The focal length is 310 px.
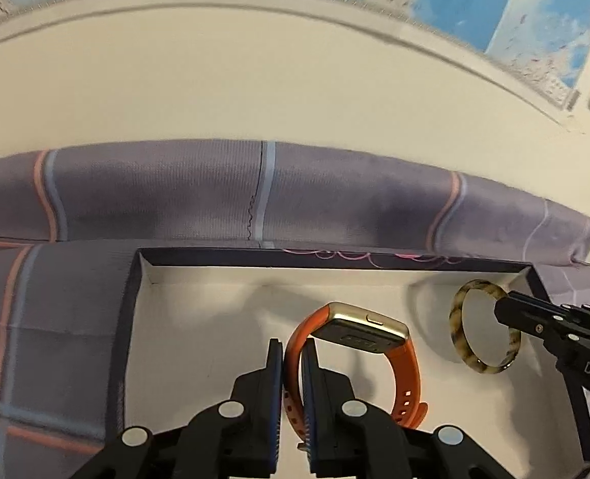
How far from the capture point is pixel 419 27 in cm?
16.6

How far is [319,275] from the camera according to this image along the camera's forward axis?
18.3 cm

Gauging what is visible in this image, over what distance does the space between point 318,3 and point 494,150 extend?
0.211 meters

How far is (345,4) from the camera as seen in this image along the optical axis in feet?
0.505

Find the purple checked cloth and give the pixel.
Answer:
(6, 328)

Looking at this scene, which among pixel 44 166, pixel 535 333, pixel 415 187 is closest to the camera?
pixel 535 333

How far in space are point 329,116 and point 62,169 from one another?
0.198 meters

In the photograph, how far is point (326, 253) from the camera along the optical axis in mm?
174

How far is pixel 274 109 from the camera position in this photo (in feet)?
0.673

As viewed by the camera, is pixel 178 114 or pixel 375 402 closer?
pixel 375 402

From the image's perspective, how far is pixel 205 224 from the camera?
0.746 ft

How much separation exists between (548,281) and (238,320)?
313 millimetres

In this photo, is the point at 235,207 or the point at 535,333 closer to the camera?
the point at 535,333

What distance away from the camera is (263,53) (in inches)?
6.85

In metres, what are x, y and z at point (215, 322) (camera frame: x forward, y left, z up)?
(0.162, 0.043, -0.045)

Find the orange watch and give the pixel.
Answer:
(352, 349)

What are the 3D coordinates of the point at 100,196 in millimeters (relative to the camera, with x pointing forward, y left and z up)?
(193, 138, 34)

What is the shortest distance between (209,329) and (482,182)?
0.276 meters

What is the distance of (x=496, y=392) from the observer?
163 millimetres

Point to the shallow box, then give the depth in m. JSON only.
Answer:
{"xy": [133, 298], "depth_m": 0.139}
